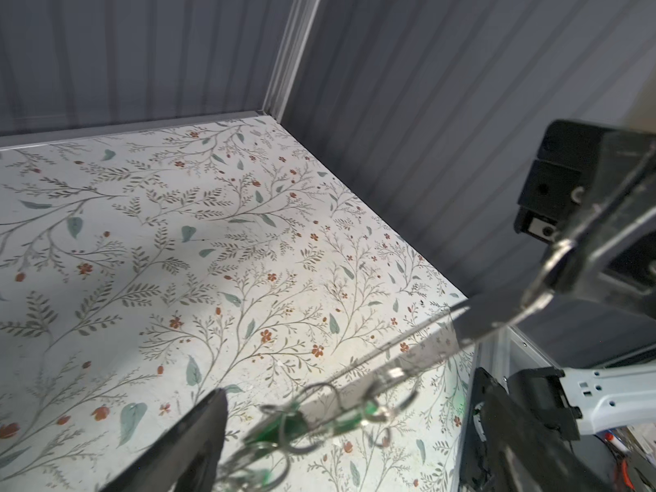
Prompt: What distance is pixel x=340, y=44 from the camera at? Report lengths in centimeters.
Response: That's 62.0 centimeters.

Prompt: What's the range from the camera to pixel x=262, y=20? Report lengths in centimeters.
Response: About 58.5 centimeters from the camera.

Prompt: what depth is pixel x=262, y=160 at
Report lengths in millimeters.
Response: 607 millimeters or so.

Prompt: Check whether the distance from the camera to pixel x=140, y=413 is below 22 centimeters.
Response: No

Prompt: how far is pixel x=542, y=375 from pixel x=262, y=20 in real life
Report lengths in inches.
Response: Roughly 30.5 inches in a straight line.

